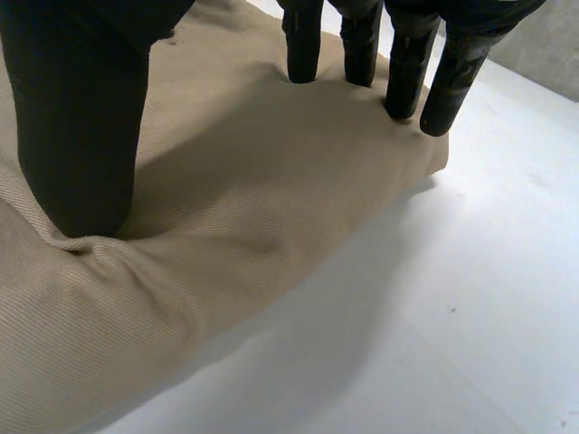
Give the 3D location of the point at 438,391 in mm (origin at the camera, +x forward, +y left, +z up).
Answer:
(121, -52, -60)

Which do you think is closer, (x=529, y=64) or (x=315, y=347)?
(x=315, y=347)

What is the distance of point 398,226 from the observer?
18.0 cm

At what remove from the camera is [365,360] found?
124 millimetres

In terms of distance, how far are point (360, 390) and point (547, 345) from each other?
0.089 metres

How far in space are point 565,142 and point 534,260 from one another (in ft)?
0.771

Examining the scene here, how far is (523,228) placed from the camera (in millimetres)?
209

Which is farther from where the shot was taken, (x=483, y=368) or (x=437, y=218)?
(x=437, y=218)

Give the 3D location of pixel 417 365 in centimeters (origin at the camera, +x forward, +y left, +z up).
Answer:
(12.7, -4.7, -5.4)

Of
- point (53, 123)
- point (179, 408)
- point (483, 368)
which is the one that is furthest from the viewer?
point (483, 368)

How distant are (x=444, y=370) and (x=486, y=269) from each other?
0.068 meters

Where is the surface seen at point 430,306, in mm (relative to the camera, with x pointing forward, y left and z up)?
(147, -60, -38)

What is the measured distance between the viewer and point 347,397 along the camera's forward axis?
0.114 m

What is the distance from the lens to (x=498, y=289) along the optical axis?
0.165 metres

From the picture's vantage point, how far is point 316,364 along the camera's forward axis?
11.9cm

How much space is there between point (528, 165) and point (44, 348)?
0.325 metres

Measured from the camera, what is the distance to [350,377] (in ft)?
0.390

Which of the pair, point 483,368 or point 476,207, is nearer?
point 483,368

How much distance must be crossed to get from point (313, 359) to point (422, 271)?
7.0 centimetres

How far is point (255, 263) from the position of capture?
0.099 m

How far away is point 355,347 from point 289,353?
2.5 cm

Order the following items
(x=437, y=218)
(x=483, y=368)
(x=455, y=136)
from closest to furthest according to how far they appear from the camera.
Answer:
(x=483, y=368), (x=437, y=218), (x=455, y=136)

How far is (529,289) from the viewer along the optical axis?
0.557 feet
